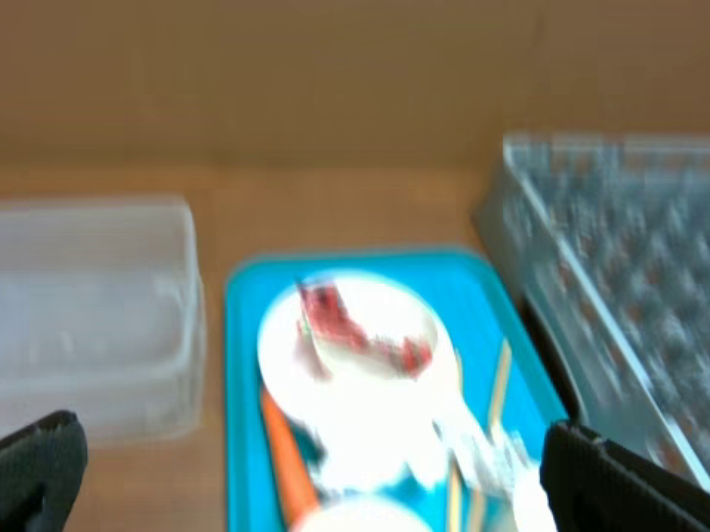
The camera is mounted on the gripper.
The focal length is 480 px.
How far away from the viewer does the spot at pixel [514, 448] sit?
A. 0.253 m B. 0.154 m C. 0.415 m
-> C.
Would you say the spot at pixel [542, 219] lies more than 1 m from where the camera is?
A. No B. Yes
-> A.
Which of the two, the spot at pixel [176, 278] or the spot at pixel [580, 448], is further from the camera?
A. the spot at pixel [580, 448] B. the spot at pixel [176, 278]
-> B.
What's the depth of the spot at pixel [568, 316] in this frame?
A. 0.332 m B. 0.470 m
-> B.
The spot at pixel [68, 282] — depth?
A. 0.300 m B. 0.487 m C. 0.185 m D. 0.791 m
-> B.
